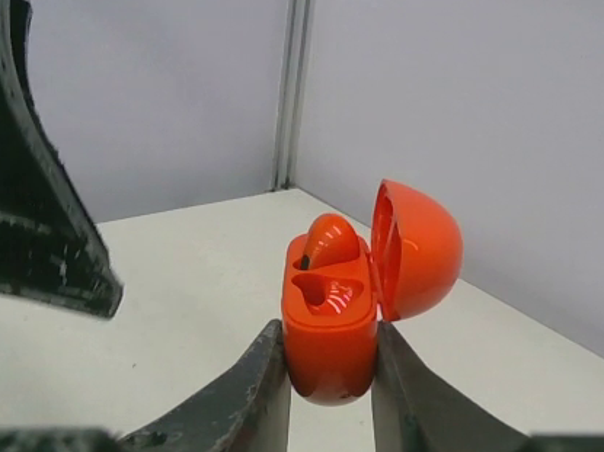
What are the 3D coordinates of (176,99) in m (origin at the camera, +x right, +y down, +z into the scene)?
(-0.183, -0.185, 0.861)

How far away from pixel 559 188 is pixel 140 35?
22.65 inches

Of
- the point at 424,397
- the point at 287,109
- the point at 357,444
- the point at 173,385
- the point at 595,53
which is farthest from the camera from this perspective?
the point at 287,109

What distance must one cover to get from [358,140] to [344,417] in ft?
1.655

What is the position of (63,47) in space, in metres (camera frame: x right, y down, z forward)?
(-0.296, -0.221, 0.738)

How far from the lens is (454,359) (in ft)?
1.876

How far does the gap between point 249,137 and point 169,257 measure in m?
0.338

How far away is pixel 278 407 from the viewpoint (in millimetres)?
109

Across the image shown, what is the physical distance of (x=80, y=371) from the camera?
19.44 inches

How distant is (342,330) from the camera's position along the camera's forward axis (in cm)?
11.1

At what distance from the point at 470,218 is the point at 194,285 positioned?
36.7 cm

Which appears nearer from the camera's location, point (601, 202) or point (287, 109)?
point (601, 202)

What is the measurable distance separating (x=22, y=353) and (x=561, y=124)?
0.599m

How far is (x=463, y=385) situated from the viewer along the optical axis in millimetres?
533

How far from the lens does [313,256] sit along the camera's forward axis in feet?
0.431

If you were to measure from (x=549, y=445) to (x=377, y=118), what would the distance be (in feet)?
2.725

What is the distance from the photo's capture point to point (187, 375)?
50.4 cm

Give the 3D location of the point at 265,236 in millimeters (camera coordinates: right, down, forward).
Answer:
(-49, 15, 788)

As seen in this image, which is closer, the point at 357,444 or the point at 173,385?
the point at 357,444

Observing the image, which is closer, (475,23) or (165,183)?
(475,23)

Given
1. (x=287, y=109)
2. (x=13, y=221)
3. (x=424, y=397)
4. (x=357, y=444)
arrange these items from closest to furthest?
(x=424, y=397) < (x=13, y=221) < (x=357, y=444) < (x=287, y=109)

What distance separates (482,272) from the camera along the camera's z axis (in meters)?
0.740

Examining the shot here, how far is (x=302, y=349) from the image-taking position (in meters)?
0.114
